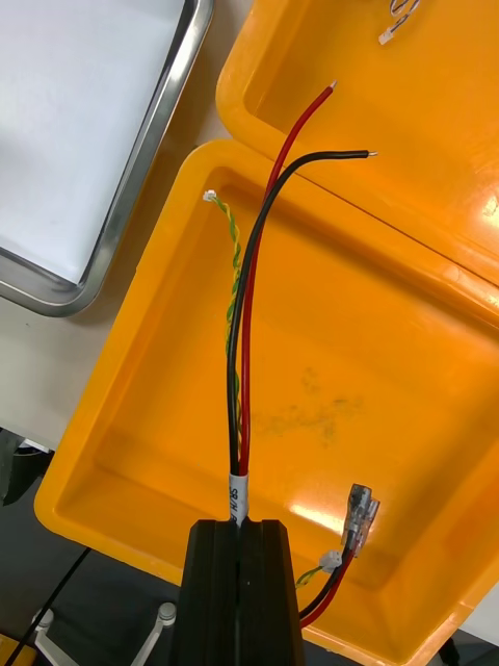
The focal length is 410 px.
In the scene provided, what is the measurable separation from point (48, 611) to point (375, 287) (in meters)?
1.58

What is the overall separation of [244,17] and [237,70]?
85mm

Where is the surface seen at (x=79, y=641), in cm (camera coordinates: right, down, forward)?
(-54.7, 104.8, 137.6)

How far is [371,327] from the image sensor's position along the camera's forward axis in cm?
32.4

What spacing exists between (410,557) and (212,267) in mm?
324

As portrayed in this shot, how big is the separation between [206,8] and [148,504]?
0.37 m

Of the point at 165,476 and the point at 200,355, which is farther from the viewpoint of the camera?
the point at 165,476

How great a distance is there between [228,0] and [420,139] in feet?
0.52

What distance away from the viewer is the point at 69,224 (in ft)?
1.01

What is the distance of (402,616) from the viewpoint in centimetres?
36.1

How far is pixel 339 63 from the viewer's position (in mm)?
273

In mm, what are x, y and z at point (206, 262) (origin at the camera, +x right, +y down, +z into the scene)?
(-26, -53, 313)

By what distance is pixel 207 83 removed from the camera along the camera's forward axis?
283mm

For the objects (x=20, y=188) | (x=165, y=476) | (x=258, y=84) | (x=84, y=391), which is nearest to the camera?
(x=258, y=84)

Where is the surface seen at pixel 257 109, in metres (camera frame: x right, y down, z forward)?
(0.011, -0.152, 0.278)

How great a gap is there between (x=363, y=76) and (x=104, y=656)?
1.79 meters

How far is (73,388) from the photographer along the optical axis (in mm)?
350

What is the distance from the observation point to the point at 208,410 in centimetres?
34.7

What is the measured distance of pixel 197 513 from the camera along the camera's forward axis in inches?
14.63

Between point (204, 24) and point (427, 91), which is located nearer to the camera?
point (204, 24)

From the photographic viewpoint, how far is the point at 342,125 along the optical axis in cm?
28.4

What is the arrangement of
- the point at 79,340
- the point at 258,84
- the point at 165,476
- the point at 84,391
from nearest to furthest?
the point at 258,84 < the point at 84,391 < the point at 79,340 < the point at 165,476

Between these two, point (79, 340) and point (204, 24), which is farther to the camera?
point (79, 340)
